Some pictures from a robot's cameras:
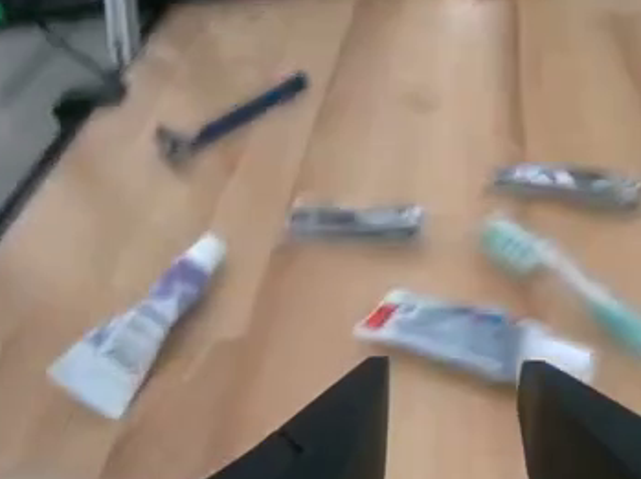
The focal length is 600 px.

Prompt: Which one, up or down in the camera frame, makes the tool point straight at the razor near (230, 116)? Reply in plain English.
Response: Camera frame says up.

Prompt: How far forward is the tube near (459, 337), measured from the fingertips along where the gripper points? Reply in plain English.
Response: 12.9 cm from the fingertips.

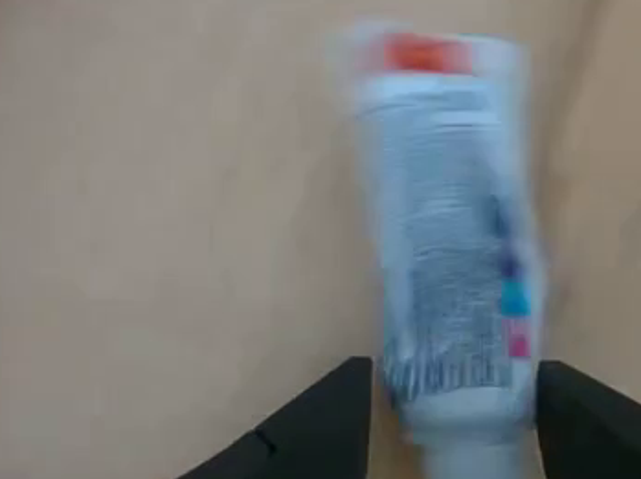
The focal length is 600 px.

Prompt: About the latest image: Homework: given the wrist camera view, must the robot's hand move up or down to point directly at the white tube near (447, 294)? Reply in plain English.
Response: Needs to go up.

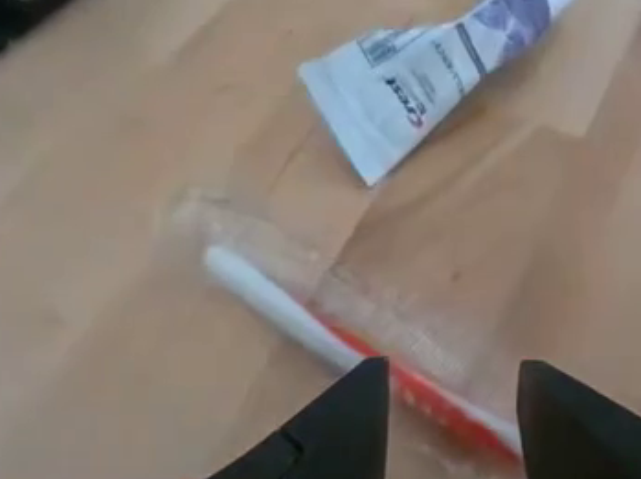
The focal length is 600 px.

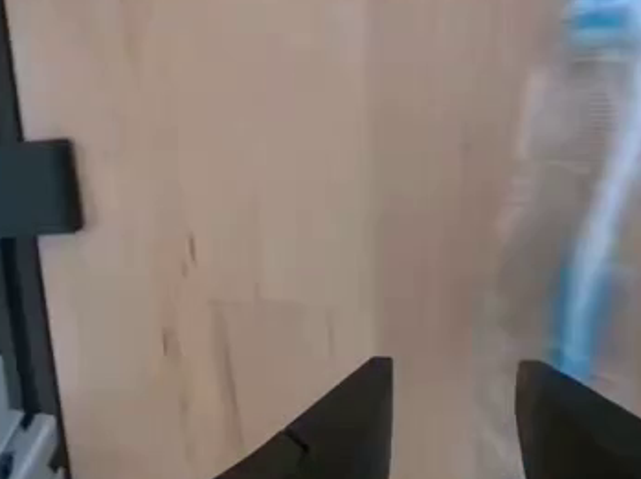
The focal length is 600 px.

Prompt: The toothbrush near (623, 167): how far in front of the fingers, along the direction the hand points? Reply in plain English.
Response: That'd be 2.2 cm.

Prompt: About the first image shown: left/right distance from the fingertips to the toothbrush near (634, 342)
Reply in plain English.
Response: Maybe 8.1 cm right.

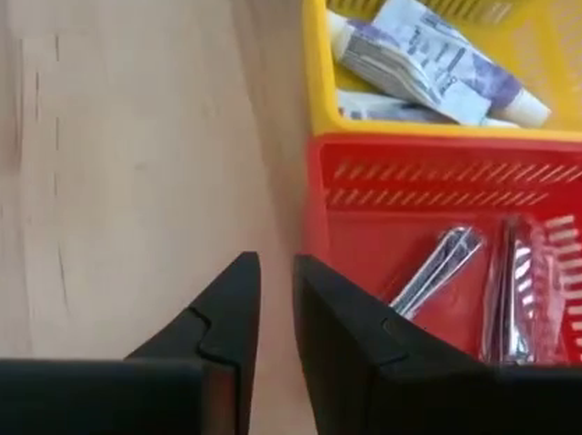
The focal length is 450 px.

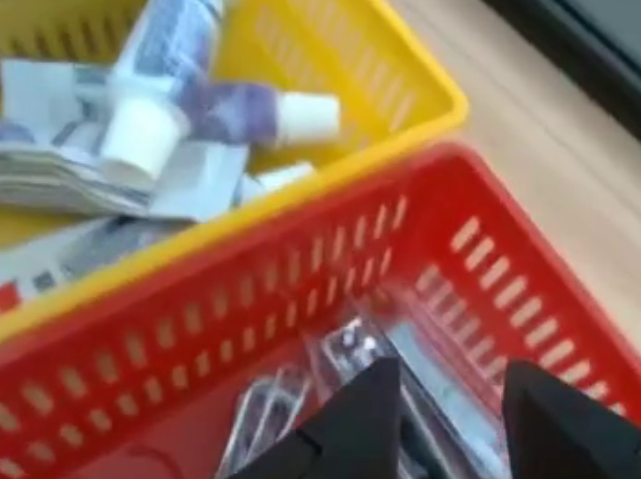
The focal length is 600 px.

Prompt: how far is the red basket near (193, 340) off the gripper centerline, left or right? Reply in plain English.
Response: Just about 6.5 cm left.

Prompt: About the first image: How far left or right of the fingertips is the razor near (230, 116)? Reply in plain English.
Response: That's 13.5 cm left.

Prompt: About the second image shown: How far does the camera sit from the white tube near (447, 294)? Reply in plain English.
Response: About 10.1 cm.

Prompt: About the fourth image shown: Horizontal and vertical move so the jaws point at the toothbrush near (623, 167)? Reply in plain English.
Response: Move 3.2 cm right and 3.5 cm up to align with the toothbrush near (623, 167).

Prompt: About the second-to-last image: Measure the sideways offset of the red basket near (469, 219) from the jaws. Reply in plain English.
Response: It comes to 10.2 cm right.

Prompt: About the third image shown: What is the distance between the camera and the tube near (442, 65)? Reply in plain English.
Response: Approximately 17.4 cm.

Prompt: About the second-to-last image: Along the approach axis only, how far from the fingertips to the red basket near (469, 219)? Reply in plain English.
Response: Roughly 11.0 cm ahead of the tips.

